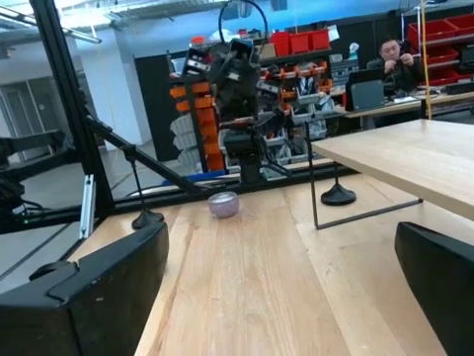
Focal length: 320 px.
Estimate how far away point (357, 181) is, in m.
0.716
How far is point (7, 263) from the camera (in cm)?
262.7
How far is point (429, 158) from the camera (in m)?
0.324
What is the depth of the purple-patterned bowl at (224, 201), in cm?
65.1
